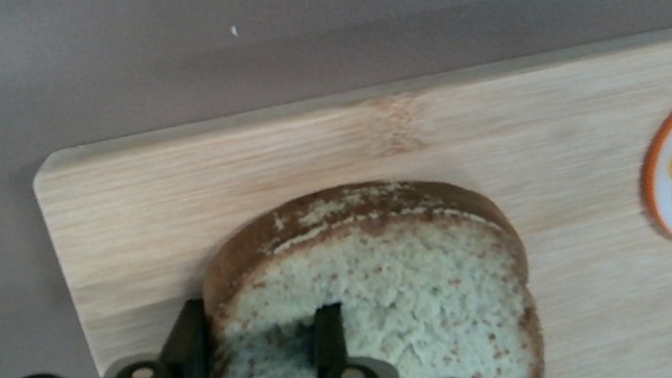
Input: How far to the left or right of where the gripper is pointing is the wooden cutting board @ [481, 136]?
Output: Right 64 millimetres
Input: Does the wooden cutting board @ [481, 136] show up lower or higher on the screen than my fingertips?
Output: Higher
